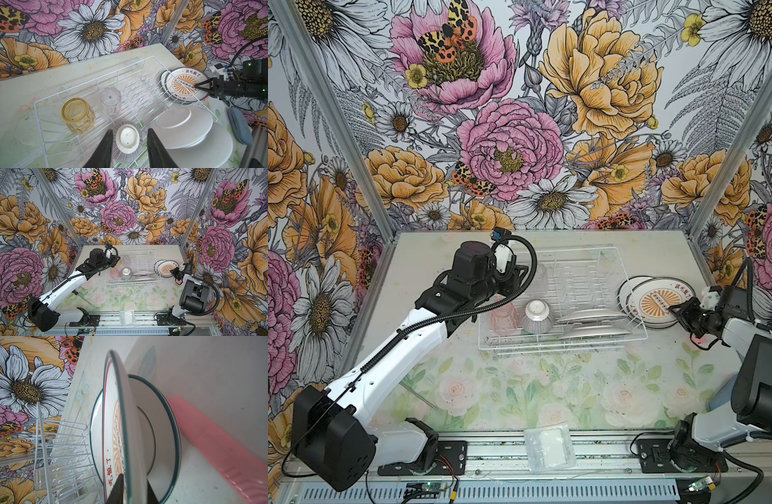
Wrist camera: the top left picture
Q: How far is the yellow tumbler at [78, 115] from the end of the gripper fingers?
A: Distance is 19.8 cm.
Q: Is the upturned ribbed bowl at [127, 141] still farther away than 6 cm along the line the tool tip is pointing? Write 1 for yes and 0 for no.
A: 1
